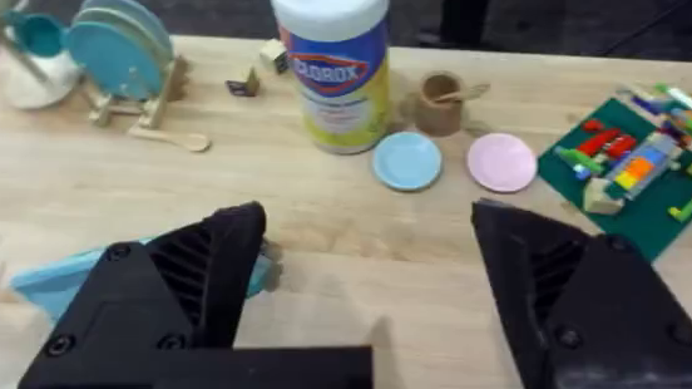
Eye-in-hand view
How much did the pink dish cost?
The photo can't show what the pink dish cost, so I can't tell.
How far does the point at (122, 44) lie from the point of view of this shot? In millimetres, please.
546 millimetres
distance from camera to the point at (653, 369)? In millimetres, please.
98 millimetres
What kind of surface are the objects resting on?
They are resting on a light-coloured wooden tabletop.
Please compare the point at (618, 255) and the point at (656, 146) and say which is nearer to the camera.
the point at (618, 255)
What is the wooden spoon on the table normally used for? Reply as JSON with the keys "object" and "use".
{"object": "wooden spoon", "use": "stirring or scooping food"}
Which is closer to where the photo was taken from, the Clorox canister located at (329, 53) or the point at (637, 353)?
the point at (637, 353)
